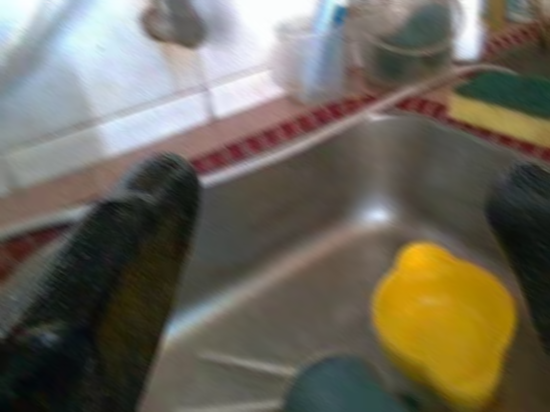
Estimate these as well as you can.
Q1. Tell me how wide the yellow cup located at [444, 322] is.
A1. 10.7 cm

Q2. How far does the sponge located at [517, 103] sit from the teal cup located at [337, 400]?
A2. 26.4 cm

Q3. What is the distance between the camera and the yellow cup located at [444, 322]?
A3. 36.2 cm

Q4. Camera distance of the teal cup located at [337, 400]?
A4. 30.0 cm

